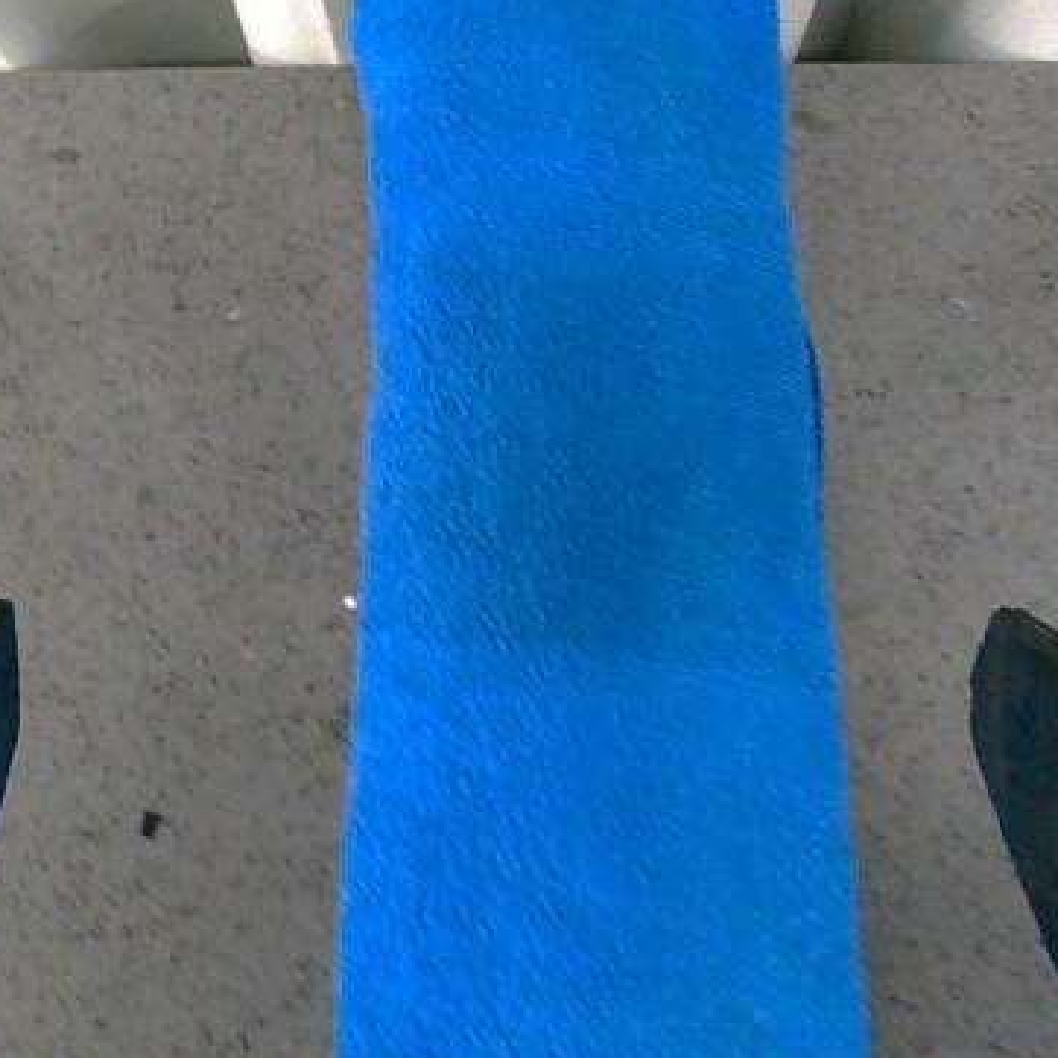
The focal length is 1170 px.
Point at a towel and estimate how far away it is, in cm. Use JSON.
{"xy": [597, 881], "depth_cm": 20.9}
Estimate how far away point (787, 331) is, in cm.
25.9
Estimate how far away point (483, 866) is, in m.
0.210
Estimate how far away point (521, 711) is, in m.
0.219
